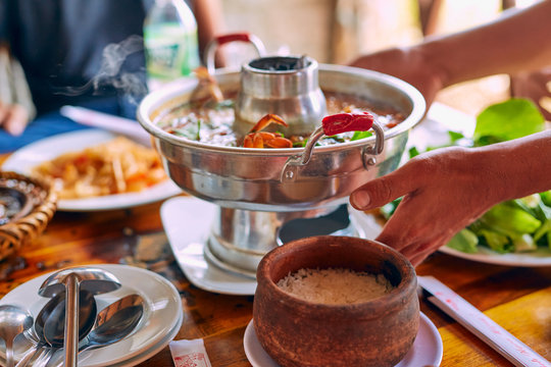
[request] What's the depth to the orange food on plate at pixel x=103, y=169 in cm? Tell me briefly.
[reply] The orange food on plate at pixel x=103, y=169 lies at roughly 106.2 centimetres from the camera.
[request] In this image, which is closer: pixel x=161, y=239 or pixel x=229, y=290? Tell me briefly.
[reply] Of the two, pixel x=161, y=239 and pixel x=229, y=290, the one nearest the camera is pixel x=229, y=290.
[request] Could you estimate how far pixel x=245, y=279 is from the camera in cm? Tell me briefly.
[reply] The z-distance from the camera to pixel x=245, y=279 is 81.2 centimetres.
